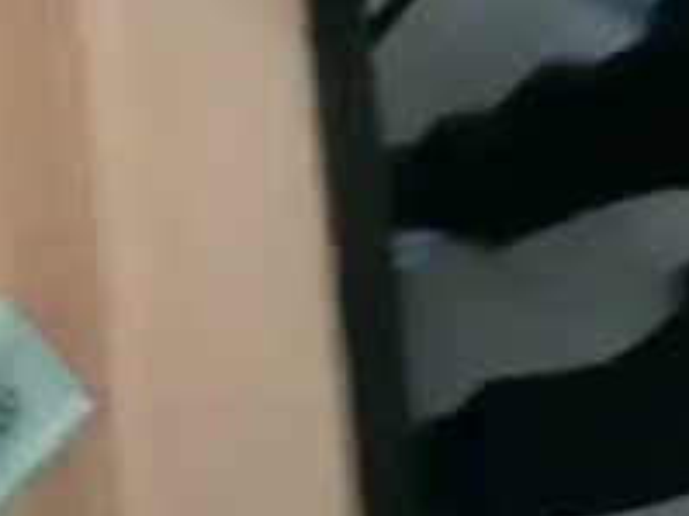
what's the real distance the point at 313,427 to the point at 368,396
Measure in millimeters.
18 millimeters
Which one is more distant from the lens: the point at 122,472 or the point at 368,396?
the point at 368,396
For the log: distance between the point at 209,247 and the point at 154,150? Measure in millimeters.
26 millimeters
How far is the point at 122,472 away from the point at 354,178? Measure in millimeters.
99 millimeters
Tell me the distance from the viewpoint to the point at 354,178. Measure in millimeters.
291 millimeters
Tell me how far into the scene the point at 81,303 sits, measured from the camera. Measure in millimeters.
239 millimeters
